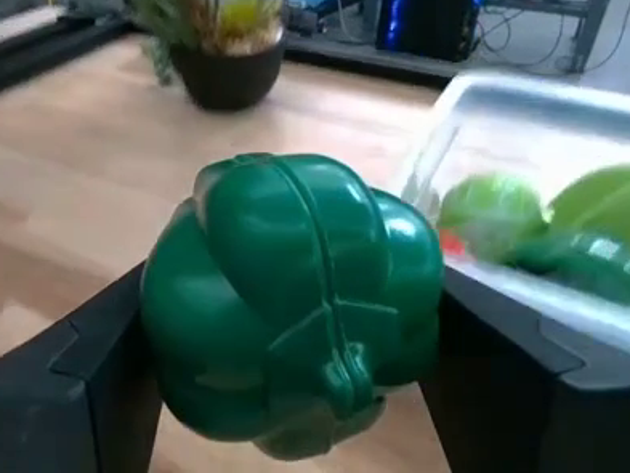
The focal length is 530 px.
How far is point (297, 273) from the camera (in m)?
0.067
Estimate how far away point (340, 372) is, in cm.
6.7
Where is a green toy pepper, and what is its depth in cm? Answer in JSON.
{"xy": [295, 263], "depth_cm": 6.7}
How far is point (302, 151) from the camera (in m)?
0.392
